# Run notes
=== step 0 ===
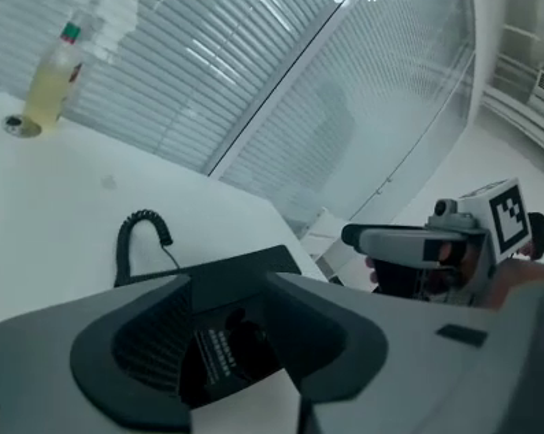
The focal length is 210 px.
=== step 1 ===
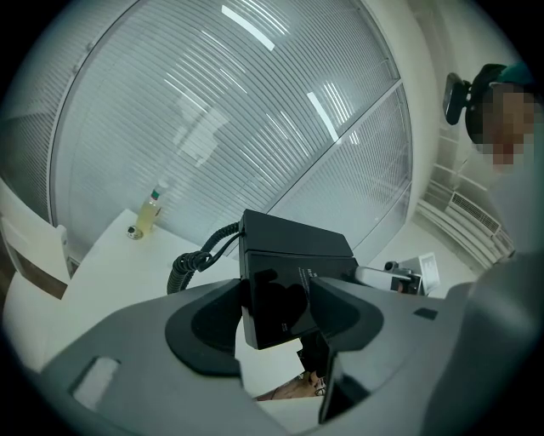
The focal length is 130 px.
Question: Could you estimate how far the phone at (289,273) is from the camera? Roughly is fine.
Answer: around 11cm

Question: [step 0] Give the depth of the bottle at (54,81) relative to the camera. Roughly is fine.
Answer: around 15cm

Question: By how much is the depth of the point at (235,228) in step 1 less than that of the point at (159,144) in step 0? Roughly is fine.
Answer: 30cm

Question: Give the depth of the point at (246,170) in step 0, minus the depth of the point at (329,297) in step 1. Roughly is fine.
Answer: 56cm

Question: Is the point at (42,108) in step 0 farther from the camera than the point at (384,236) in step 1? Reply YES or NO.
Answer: NO

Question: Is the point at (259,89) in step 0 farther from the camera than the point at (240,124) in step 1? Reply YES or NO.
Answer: YES

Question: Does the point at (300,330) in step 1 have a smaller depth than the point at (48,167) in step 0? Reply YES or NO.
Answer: YES

